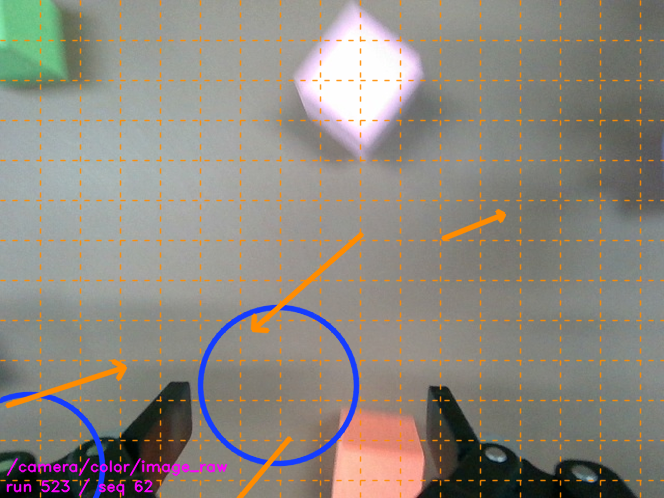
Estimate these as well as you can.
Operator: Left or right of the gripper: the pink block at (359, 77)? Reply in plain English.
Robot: Compared with the jaws, the pink block at (359, 77) is off to the right.
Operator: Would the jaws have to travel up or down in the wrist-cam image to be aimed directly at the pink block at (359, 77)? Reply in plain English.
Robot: In the gripper's camera frame, the direction toward the pink block at (359, 77) is up.
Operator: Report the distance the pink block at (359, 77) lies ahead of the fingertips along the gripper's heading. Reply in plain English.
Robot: Along where the gripper points, the separation between its tips and the pink block at (359, 77) is 11.1 centimeters.
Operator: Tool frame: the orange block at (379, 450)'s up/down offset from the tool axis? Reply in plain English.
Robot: In the eye-in-hand camera, the up/down gap between the gripper's aim and the orange block at (379, 450) is 7.9 centimeters down.
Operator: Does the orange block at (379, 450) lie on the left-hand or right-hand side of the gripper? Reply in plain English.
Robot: To reach the orange block at (379, 450), the hand has to go right.
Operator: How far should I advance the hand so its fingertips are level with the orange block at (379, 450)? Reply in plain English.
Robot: Depth-wise, along the approach, the orange block at (379, 450) lies in front of the fingers by 9.7 centimeters.
